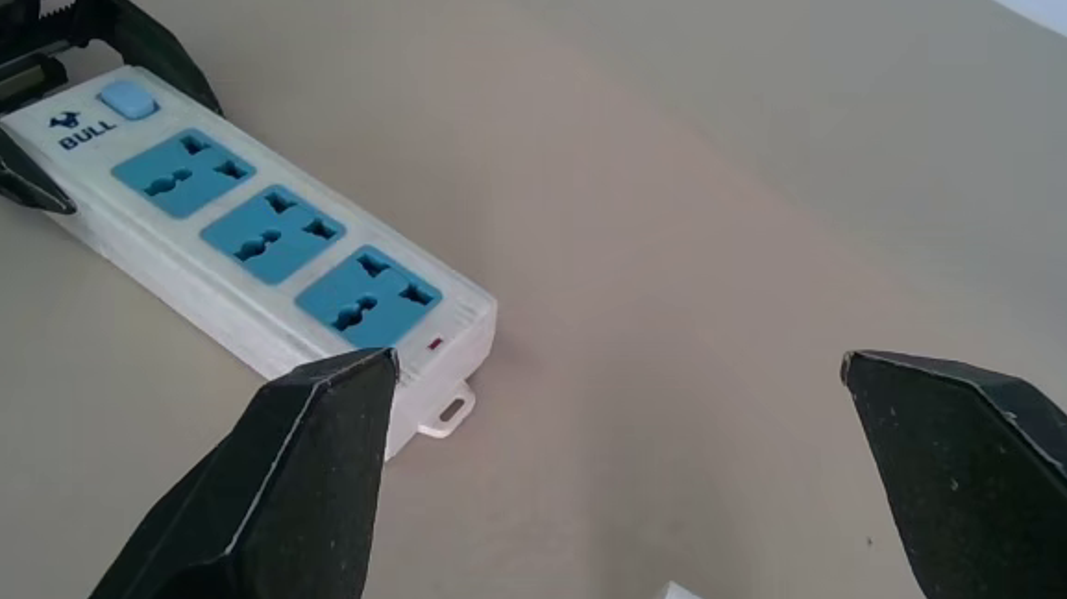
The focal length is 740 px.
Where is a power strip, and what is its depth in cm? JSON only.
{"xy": [291, 276], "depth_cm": 21.7}
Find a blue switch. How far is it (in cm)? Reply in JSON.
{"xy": [126, 97], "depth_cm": 24.9}
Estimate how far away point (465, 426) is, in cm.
24.2
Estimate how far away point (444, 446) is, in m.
0.235
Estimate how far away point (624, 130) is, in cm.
36.2
